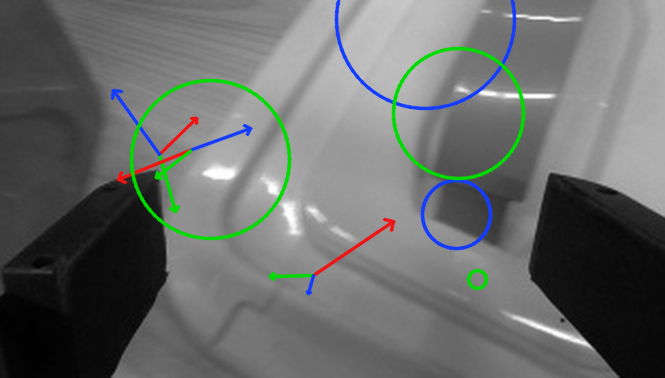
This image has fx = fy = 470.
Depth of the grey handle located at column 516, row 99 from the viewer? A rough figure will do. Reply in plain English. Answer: Relative to the camera, the grey handle located at column 516, row 99 sits at a depth of 12 cm.
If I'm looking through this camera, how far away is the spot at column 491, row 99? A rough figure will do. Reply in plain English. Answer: From where the picture was taken, the spot at column 491, row 99 is about 12 cm away.
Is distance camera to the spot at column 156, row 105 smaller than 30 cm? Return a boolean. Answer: True
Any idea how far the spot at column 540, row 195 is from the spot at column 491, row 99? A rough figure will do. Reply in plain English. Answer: The spot at column 540, row 195 and the spot at column 491, row 99 are 4 cm apart.
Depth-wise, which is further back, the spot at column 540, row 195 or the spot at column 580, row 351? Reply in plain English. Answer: Looking at the spot at column 540, row 195 and the spot at column 580, row 351, the one further back is the spot at column 540, row 195.
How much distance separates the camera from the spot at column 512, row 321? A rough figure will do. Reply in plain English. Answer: The camera is separated from the spot at column 512, row 321 by 13 cm.
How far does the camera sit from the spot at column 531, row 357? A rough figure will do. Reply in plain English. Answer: The camera depth at the spot at column 531, row 357 is 12 cm.
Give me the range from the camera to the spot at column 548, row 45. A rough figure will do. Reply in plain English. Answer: The depth of the spot at column 548, row 45 is 12 cm.
